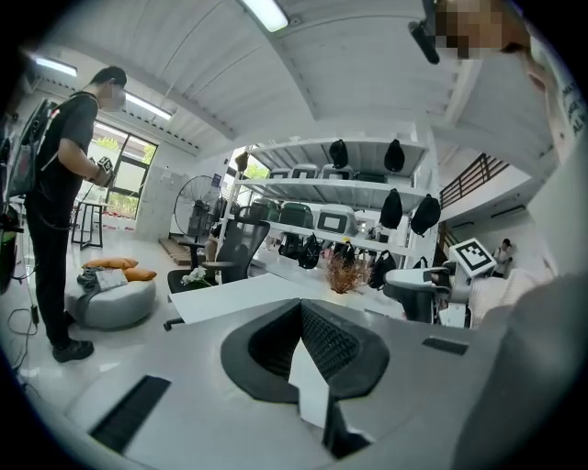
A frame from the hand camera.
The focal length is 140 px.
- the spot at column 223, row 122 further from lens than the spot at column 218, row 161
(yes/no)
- no
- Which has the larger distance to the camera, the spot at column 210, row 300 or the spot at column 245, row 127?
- the spot at column 245, row 127
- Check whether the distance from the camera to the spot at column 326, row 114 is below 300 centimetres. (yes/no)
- yes
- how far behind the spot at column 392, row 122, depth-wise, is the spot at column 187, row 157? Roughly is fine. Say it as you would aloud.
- one hundred sixty-nine centimetres
